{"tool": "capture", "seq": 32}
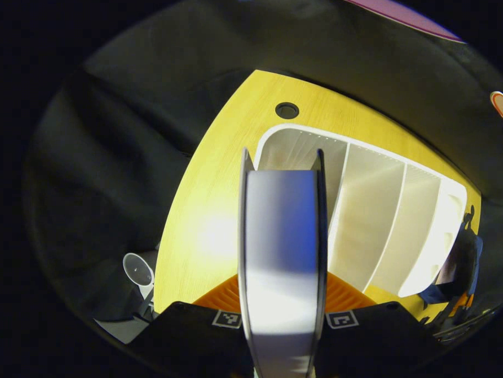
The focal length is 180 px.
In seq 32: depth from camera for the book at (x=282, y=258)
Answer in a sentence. The book at (x=282, y=258) is at a depth of 0.074 m.
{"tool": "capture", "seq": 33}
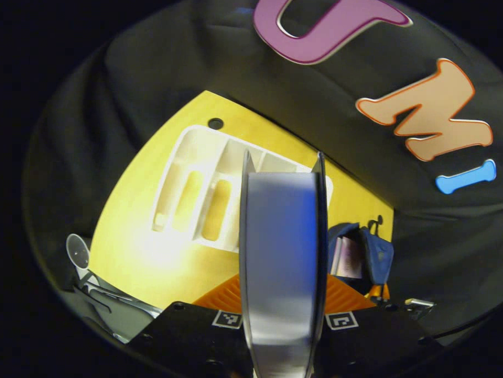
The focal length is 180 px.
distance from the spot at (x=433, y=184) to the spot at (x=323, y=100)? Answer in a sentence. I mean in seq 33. The straight-line distance between the spot at (x=433, y=184) and the spot at (x=323, y=100) is 0.520 m.
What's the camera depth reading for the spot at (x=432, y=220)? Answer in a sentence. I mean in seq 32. In camera coordinates, the spot at (x=432, y=220) has a depth of 0.151 m.
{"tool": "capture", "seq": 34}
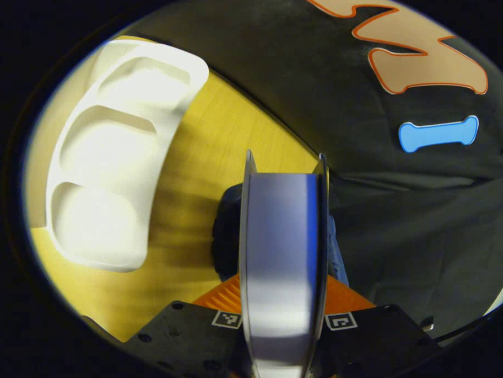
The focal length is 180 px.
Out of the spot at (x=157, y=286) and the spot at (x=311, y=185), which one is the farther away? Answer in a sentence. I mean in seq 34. Measured from the camera, the farther of the spot at (x=157, y=286) and the spot at (x=311, y=185) is the spot at (x=157, y=286).
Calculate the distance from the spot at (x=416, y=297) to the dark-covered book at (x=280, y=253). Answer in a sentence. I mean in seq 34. The segment joining the spot at (x=416, y=297) and the dark-covered book at (x=280, y=253) has a length of 1.181 m.
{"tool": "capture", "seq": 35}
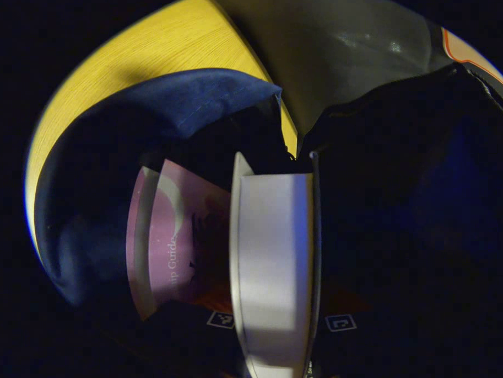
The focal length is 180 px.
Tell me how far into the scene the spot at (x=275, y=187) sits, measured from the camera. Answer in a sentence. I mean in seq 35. The spot at (x=275, y=187) is at a depth of 0.063 m.
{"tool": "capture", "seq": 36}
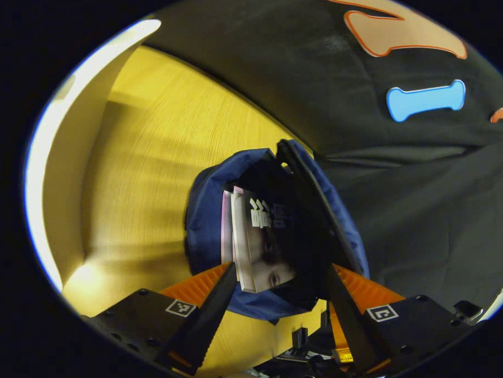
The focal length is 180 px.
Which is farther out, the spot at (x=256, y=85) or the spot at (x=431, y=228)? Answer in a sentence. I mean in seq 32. Depth comparison of the spot at (x=256, y=85) and the spot at (x=431, y=228): the farther is the spot at (x=256, y=85).
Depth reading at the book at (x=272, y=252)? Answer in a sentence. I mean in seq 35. The distance from the camera to the book at (x=272, y=252) is 0.058 m.
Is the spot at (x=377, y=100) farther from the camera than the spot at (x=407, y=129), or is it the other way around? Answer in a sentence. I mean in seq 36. In terms of distance to the camera, between the spot at (x=377, y=100) and the spot at (x=407, y=129) the larger belongs to the spot at (x=407, y=129).
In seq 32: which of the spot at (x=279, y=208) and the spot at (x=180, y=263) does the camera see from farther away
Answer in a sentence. Of the spot at (x=279, y=208) and the spot at (x=180, y=263), the one farther from the camera is the spot at (x=180, y=263).
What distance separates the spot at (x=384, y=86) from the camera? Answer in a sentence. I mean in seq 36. As far as I can tell, the spot at (x=384, y=86) is 0.240 m from the camera.
